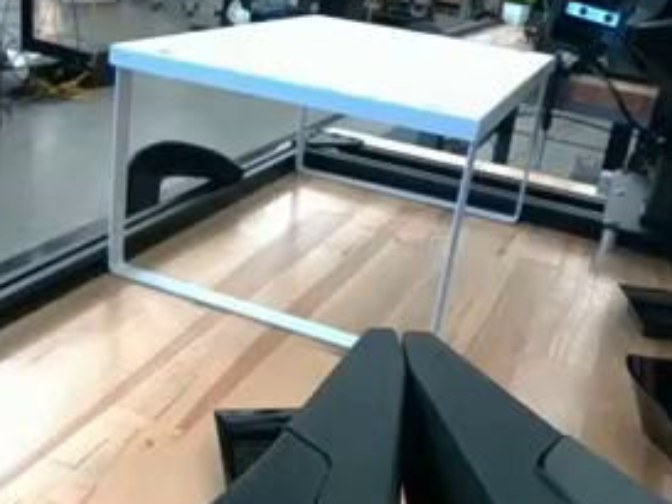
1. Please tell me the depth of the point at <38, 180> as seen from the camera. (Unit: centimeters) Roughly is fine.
It's roughly 314 centimeters from the lens.
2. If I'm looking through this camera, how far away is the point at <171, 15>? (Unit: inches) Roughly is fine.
It's about 174 inches away.
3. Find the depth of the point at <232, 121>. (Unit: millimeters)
Somewhere near 3934 millimeters.
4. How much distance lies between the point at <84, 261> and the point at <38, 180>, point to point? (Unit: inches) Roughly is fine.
roughly 111 inches
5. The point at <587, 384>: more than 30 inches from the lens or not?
Nope
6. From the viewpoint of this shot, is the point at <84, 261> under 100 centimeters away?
Yep
